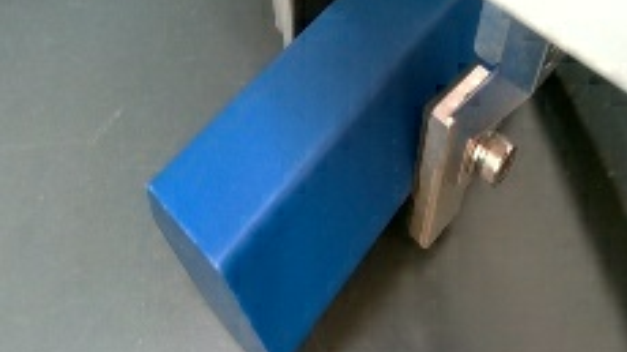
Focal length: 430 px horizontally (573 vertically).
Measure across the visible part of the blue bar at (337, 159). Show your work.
Real size ≈ 5.5 cm
Edge pixels: (243, 91), (400, 205)
Apparent size = √((400 - 243)² + (205 - 91)²) = 194 px
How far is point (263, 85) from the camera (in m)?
0.12
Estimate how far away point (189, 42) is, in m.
0.19
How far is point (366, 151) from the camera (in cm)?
12.0
